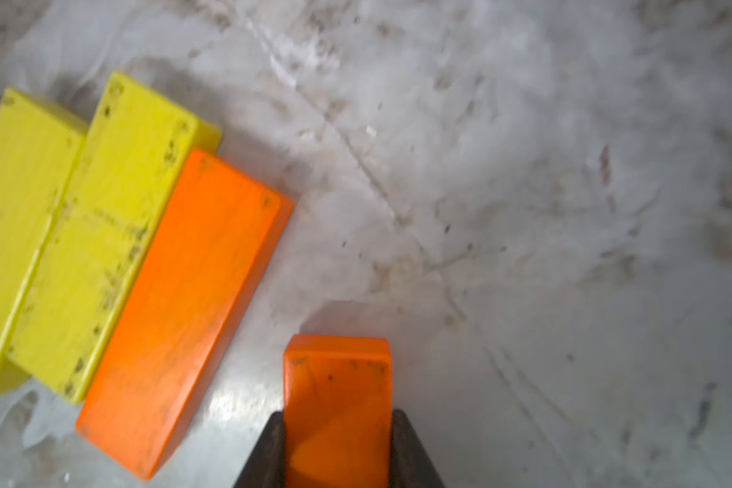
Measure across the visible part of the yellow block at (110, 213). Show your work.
Physical size: about 9.1 cm
Edge pixels: (27, 371), (169, 101)
Size in pixels = sqrt((169 - 27)^2 + (371 - 101)^2) = 305 px
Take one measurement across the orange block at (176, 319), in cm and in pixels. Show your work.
Physical size: about 8.9 cm
Edge pixels: (112, 457), (244, 175)
Size in pixels = sqrt((244 - 112)^2 + (457 - 175)^2) = 311 px
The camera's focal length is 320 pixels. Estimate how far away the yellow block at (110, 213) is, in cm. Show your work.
Depth = focal length * physical size / size in pixels = 320 * 9.1 / 305 = 9.5 cm
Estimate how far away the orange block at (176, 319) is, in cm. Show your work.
Depth = focal length * physical size / size in pixels = 320 * 8.9 / 311 = 9.2 cm
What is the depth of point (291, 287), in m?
0.099
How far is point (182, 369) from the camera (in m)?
0.091
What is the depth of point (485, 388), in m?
0.093
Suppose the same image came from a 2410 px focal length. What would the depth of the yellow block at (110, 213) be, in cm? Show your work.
Depth = focal length * physical size / size in pixels = 2410 * 9.1 / 305 = 71.9 cm
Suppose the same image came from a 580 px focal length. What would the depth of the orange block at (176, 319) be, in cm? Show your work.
Depth = focal length * physical size / size in pixels = 580 * 8.9 / 311 = 16.6 cm
